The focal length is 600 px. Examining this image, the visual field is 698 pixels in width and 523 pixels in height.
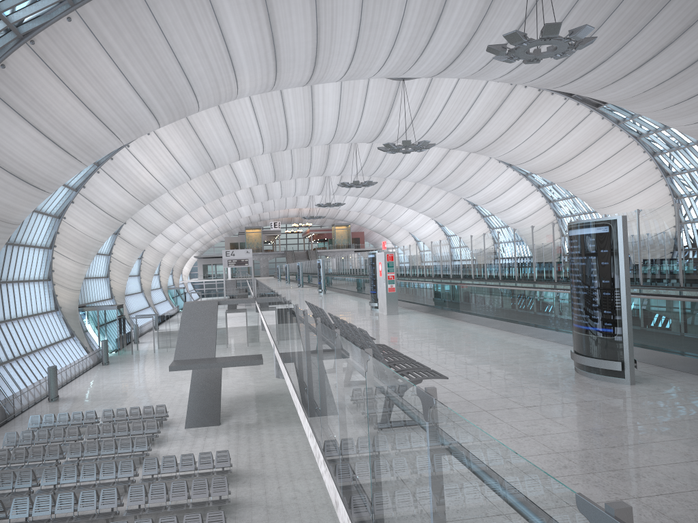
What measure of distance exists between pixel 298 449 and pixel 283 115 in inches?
1105

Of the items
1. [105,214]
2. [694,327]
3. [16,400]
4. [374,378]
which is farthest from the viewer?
[105,214]

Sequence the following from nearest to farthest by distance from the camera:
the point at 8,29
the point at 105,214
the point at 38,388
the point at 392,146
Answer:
1. the point at 8,29
2. the point at 38,388
3. the point at 392,146
4. the point at 105,214

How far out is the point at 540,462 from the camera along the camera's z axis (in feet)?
14.2

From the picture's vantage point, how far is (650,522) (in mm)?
3276

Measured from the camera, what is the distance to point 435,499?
73.3 inches

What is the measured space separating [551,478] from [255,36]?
89.3 ft

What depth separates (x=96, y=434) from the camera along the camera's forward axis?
22717 mm

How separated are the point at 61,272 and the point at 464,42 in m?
32.0

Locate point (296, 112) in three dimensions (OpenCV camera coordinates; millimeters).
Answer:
(-3753, -10721, 43511)

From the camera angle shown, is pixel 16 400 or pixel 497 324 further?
pixel 16 400

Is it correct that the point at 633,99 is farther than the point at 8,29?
Yes

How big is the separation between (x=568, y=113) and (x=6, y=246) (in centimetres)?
3913

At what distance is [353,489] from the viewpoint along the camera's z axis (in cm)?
337

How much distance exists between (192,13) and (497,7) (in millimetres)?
13435

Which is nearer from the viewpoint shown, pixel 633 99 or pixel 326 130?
pixel 633 99

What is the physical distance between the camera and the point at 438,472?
181 cm

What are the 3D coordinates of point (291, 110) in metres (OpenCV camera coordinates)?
(-4.11, -10.78, 43.17)

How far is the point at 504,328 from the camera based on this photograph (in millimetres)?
12272

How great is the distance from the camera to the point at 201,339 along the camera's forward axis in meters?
26.6

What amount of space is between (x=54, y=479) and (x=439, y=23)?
78.7ft

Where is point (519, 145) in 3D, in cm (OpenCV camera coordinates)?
(1405, -956, 4974)

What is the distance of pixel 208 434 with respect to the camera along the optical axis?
2399 cm
